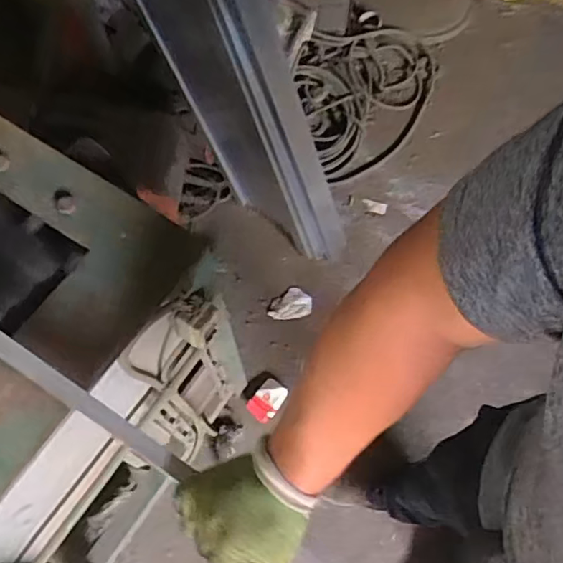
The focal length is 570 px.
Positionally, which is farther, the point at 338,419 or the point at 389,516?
the point at 389,516

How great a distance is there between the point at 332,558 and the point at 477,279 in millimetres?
1060

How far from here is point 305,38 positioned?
1695 millimetres

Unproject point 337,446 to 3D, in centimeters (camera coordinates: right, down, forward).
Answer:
(5.0, 14.7, 50.2)

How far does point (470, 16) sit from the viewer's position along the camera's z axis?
6.261 ft

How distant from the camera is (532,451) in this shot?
1.520ft

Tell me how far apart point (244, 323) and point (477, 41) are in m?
1.215

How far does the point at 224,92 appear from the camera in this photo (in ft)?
4.956

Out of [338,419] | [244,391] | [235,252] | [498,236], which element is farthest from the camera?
[235,252]

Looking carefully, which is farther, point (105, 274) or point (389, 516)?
point (389, 516)

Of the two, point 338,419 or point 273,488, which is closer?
point 338,419

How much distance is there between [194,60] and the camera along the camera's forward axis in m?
1.409

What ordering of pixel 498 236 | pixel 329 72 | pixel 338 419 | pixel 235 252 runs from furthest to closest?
pixel 329 72 → pixel 235 252 → pixel 338 419 → pixel 498 236

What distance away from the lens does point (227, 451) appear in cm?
133.1

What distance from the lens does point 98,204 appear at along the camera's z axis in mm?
809

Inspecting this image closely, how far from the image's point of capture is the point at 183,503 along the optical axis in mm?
563

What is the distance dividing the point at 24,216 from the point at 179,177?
825mm

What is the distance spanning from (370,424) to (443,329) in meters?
0.129

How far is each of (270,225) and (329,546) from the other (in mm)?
864

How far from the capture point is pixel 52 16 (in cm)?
144.0

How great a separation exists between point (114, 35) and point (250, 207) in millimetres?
627

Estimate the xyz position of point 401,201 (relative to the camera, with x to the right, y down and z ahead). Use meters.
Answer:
(0.351, -0.231, 1.669)

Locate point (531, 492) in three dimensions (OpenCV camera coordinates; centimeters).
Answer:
(19.7, 16.6, 44.0)
